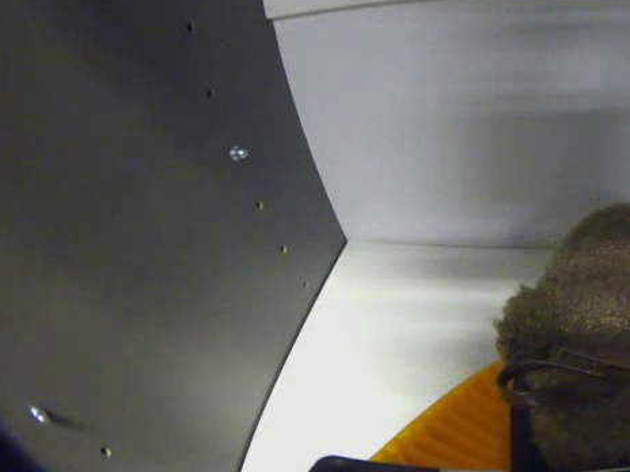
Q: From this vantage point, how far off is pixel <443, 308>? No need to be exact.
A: Somewhere near 20 cm.
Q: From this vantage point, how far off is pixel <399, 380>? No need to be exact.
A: Somewhere near 18 cm.
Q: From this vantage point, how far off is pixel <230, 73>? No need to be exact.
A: Somewhere near 18 cm.
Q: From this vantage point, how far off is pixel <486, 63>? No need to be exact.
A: Somewhere near 15 cm.
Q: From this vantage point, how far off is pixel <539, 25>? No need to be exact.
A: Somewhere near 13 cm.
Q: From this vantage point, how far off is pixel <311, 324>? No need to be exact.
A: Somewhere near 22 cm.
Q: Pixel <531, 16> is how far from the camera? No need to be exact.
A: Roughly 13 cm.
